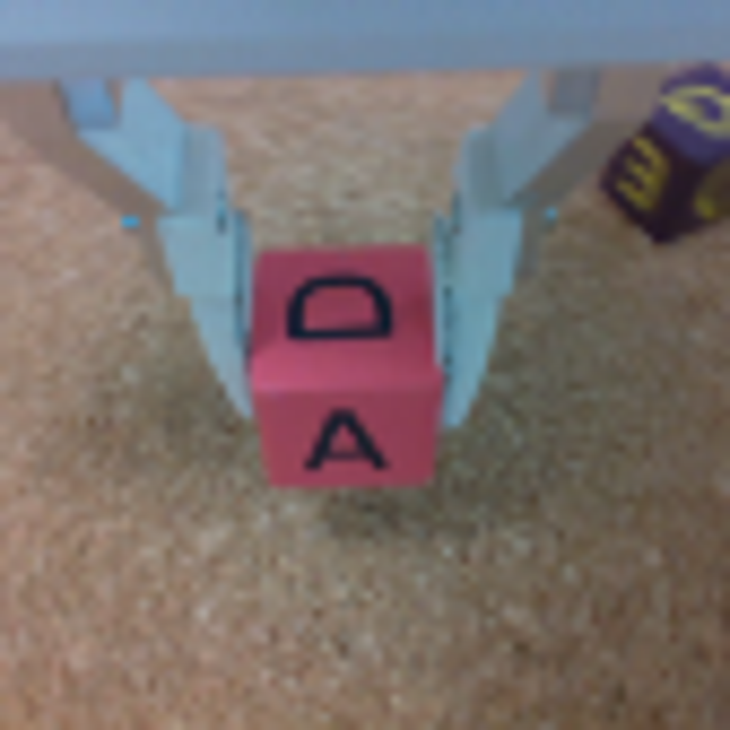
Give me the depth of pixel [369, 160].
(a) 13 centimetres
(b) 31 centimetres
(c) 20 centimetres
=> b
Judging from the image, how far is pixel [65, 603] from pixel [204, 421]?
(a) 9 centimetres
(b) 6 centimetres
(c) 24 centimetres
(d) 15 centimetres
=> b
need distance pixel [247, 186] to pixel [143, 586]
(a) 8 centimetres
(b) 14 centimetres
=> b
Camera distance of pixel [143, 586]?
(a) 97 centimetres
(b) 11 centimetres
(c) 46 centimetres
(d) 22 centimetres
=> d
Which one is less deep in the scene, pixel [247, 186] or pixel [299, 534]?
(a) pixel [247, 186]
(b) pixel [299, 534]
=> b
